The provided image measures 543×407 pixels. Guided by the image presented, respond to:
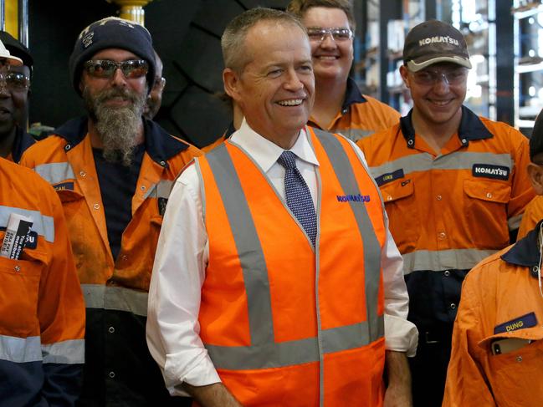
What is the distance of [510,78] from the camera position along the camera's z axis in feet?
26.6

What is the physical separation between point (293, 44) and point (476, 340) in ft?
3.03

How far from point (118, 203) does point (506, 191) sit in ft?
4.35

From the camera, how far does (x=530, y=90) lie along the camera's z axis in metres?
8.29

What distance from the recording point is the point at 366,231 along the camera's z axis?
230 cm

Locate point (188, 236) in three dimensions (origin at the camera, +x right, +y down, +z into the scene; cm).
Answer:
(-21, 8, 219)

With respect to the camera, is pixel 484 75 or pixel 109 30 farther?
pixel 484 75

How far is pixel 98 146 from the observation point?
2.97 meters

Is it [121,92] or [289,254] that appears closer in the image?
[289,254]

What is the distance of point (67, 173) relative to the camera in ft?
9.32

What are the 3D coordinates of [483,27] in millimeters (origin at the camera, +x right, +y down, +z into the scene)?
(2182, -1820, 8719)

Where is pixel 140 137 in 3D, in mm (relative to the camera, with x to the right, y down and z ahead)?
(-463, -234, 3000)

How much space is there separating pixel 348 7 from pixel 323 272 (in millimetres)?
1640

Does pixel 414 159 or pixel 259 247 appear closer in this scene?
pixel 259 247

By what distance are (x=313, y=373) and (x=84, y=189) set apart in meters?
1.08

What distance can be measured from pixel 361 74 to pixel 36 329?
14418 millimetres

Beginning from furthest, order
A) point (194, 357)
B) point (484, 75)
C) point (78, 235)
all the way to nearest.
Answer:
point (484, 75)
point (78, 235)
point (194, 357)

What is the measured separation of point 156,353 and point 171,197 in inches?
16.5

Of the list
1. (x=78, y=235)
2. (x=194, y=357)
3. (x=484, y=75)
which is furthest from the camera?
(x=484, y=75)

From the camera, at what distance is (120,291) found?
2.78m

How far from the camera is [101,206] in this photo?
2.80 meters

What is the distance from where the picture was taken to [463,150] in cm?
300

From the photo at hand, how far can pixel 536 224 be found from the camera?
2.42 meters
